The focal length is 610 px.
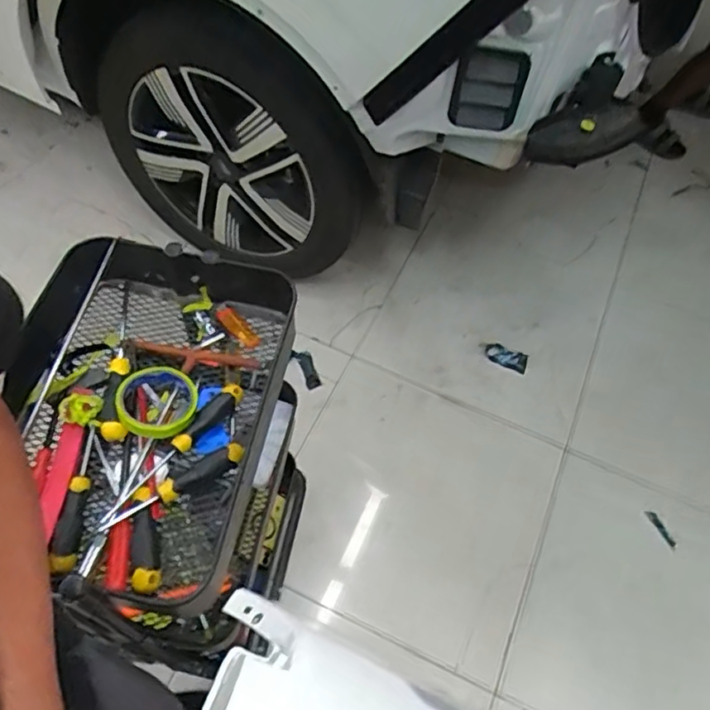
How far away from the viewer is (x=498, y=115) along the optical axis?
1147 millimetres

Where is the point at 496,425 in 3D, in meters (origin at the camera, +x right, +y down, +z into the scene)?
(0.367, 0.183, 1.569)

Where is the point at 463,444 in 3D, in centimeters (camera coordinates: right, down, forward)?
(27.6, 22.7, 153.6)

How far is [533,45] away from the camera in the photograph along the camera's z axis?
101.1 centimetres

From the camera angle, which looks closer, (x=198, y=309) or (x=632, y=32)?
(x=198, y=309)

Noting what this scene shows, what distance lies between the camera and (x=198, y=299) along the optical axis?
0.869 meters

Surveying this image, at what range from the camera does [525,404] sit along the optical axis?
1.618 metres

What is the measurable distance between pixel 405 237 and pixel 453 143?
0.469 meters

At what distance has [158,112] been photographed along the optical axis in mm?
1514

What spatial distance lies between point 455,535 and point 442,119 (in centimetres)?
94.5

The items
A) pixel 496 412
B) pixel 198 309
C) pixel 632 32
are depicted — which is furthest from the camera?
pixel 496 412

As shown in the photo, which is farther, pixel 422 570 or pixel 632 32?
pixel 422 570

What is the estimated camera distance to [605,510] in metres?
1.526

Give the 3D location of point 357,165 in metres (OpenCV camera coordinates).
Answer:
(0.005, -0.417, 1.333)

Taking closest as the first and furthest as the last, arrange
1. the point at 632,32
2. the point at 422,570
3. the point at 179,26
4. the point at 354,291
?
the point at 632,32 < the point at 179,26 < the point at 422,570 < the point at 354,291

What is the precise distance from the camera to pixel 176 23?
1.271 m

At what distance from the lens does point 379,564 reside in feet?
4.762

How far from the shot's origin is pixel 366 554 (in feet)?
4.773

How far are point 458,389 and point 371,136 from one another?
718 millimetres

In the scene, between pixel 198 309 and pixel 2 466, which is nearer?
pixel 2 466

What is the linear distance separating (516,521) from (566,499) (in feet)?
0.621

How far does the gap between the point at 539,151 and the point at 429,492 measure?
834mm

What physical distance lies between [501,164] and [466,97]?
0.627 ft
